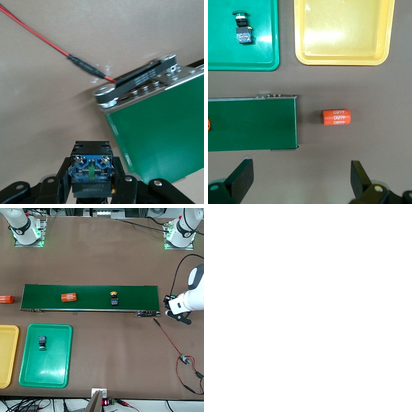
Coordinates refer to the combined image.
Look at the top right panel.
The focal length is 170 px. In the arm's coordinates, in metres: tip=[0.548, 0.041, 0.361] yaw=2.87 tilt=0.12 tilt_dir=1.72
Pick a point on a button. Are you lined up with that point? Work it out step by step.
Button: at (243, 31)
Spot straight below the gripper: (303, 96)
Offset right in the picture ≈ -0.153 m
Offset up in the picture ≈ 0.185 m
Picture right, in the arm's axes = (cos(yaw), sin(yaw)) = (cos(2.87), sin(2.87)) = (-0.963, 0.268)
Picture up, in the arm's axes = (-sin(yaw), cos(yaw)) = (-0.268, -0.963)
Move = offset right * picture right + offset up * picture up = -0.153 * (-0.963, 0.268) + 0.185 * (-0.268, -0.963) = (0.098, -0.219) m
Goal = tip + move = (0.548, 0.041) + (0.098, -0.219) = (0.646, -0.178) m
Distance to move = sqrt(0.098^2 + (-0.219)^2) = 0.240 m
Lined up (within 0.02 m)? 0.240 >= 0.02, so no
